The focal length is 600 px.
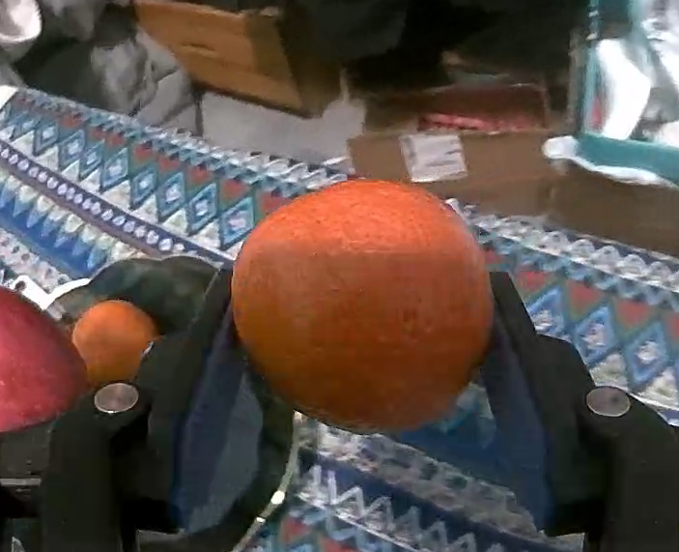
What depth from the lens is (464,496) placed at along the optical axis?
326mm

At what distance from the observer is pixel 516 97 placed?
0.755 metres

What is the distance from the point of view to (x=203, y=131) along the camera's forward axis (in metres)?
1.053

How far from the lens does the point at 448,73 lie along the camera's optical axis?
2.790 feet

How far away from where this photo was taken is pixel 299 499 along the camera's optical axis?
0.330 m

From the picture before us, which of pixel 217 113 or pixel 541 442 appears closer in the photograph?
pixel 541 442

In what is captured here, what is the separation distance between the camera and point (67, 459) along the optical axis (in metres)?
0.070

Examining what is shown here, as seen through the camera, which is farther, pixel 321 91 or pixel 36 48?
pixel 321 91

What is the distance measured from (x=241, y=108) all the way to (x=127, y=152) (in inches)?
22.34

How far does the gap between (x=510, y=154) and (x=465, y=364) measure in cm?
67.6

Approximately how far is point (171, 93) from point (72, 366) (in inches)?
36.16

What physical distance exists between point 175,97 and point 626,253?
0.859m

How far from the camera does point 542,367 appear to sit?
8.8cm

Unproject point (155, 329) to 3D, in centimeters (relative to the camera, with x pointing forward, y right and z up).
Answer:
(41.4, -13.1, -4.2)

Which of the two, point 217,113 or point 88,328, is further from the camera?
point 217,113

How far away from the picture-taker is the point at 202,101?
1.075 m

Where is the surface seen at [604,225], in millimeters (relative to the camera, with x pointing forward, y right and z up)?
(541, 257, 40)

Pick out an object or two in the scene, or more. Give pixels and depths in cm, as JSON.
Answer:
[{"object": "small orange", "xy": [114, 341], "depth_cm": 38.8}]
